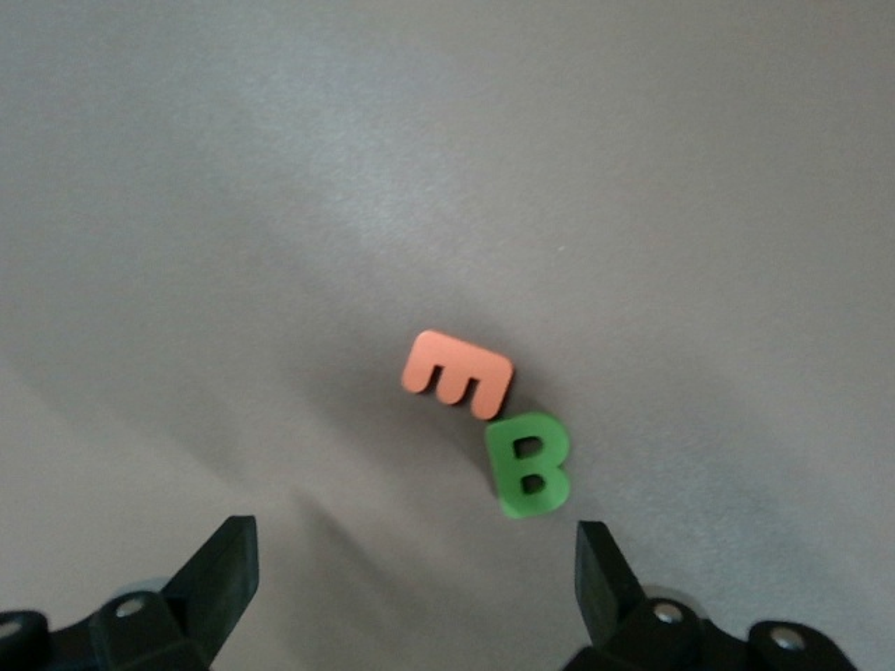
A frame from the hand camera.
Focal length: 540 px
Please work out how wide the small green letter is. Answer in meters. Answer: 0.023
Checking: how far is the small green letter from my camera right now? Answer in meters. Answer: 0.171
